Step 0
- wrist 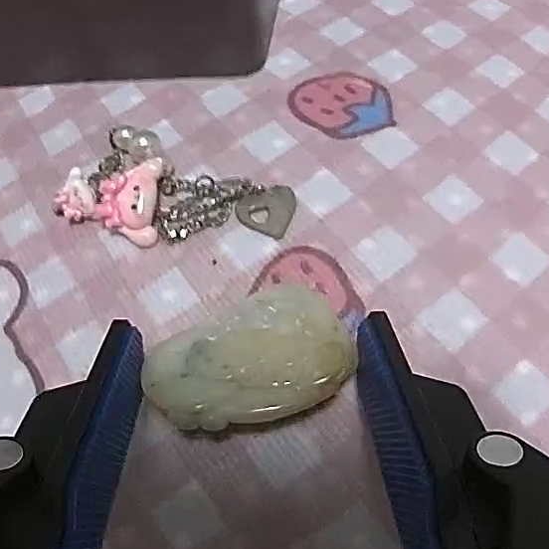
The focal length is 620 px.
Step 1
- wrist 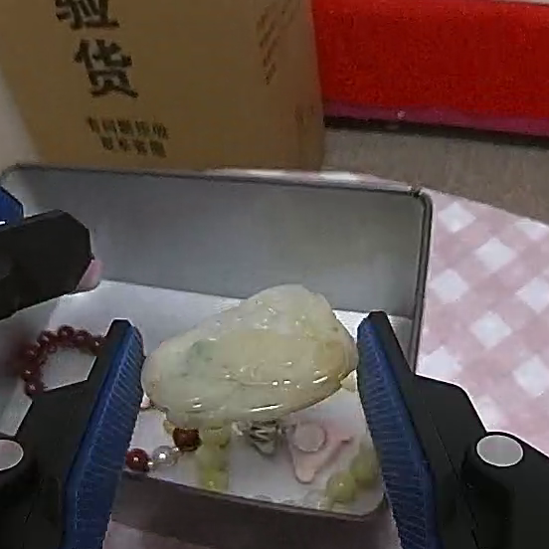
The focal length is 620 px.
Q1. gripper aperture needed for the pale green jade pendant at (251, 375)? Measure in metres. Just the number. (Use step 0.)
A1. 0.026

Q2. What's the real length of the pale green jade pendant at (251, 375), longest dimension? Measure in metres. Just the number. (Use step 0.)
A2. 0.042

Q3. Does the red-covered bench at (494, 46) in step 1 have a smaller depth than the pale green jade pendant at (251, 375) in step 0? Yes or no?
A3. No.

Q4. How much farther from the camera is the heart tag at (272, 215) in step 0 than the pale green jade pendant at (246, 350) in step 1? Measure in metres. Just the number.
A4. 0.042

